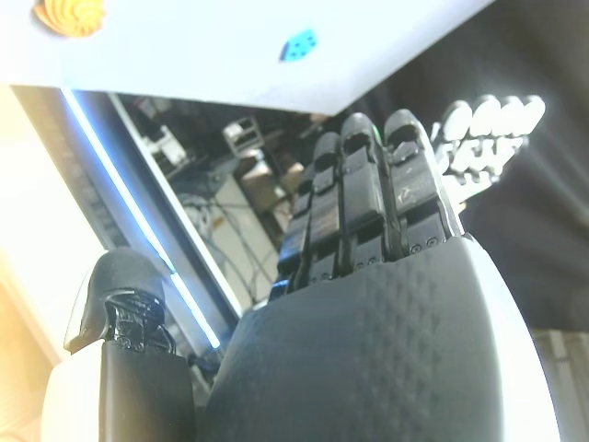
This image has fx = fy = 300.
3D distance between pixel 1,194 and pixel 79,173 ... 0.098 meters
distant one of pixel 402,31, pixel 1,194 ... pixel 402,31
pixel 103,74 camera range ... 0.280 meters
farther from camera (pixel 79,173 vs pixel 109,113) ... pixel 109,113
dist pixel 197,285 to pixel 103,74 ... 0.345 meters
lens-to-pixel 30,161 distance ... 0.427 meters
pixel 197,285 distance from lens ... 0.529 meters
